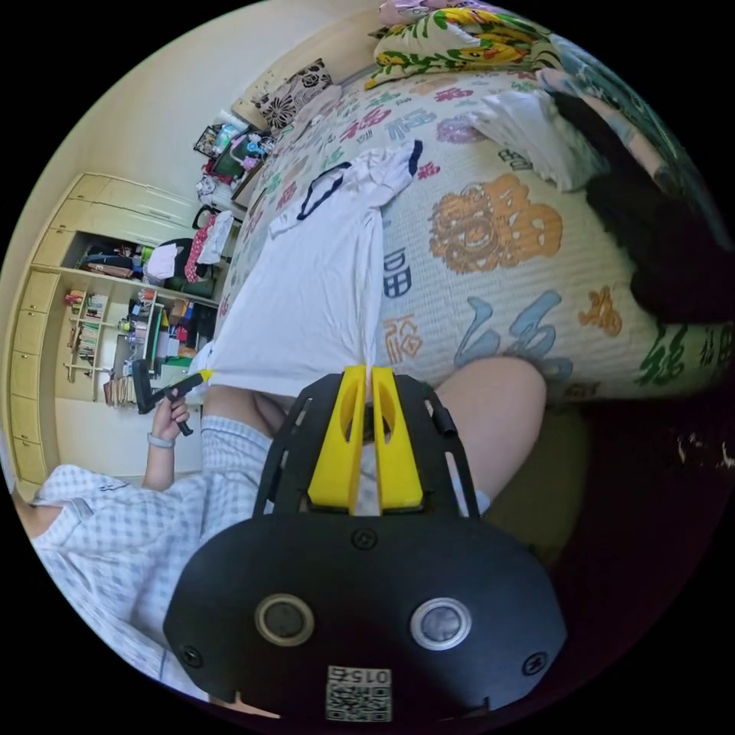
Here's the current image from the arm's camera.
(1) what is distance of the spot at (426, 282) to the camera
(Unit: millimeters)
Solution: 279 millimeters
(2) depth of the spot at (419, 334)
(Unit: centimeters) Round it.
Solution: 28 centimeters
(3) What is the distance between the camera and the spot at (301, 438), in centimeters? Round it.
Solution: 8 centimeters
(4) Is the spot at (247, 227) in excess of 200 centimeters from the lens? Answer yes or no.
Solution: No
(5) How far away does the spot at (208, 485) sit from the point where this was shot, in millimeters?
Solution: 288 millimeters
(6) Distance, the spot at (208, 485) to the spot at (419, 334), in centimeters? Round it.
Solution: 43 centimeters
